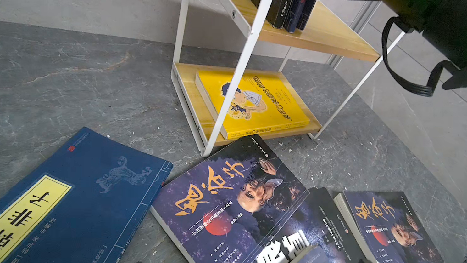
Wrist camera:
If I tell someone standing where the camera is to look left of the navy book at (37, 253) to find the dark book at (221, 209), is that correct advice? Return JSON.
=> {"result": "no"}
If the photo were cut vertically halfway between the navy book at (37, 253) and the dark book at (221, 209), would the navy book at (37, 253) be on the left or right piece? Return JSON.
=> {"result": "left"}
Starting at the camera, which would the arm touch after the shorter straight move, the dark book at (221, 209) or the yellow book at (263, 108)? Return JSON.
=> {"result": "the dark book"}
Imagine walking toward the camera from a point far beyond both objects along its line of sight. Which would you reach second, the yellow book at (263, 108) or the navy book at (37, 253)? Return JSON.
=> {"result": "the navy book"}
